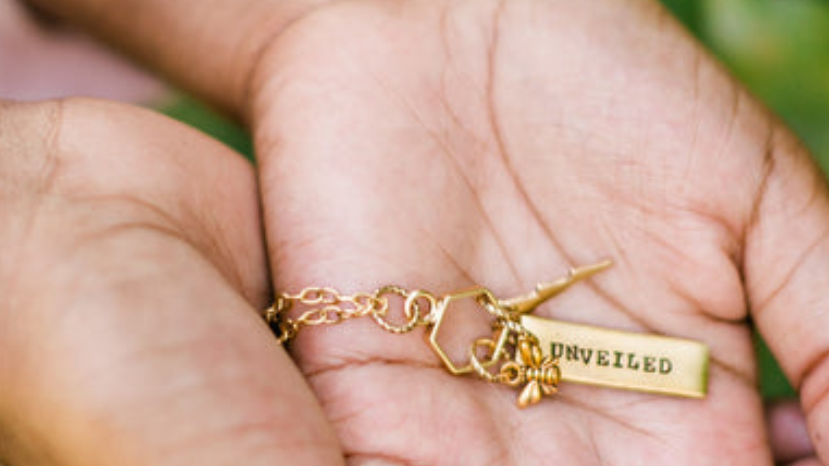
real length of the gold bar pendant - 1.3 inches
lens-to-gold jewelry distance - 13.6 inches
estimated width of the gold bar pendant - 0.4 inches
